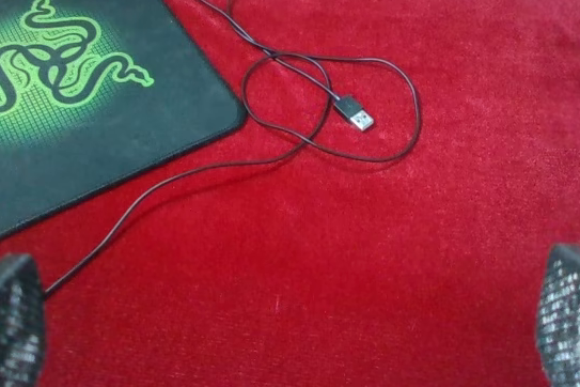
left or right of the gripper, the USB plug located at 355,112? right
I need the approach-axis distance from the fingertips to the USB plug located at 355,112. 33.2 cm
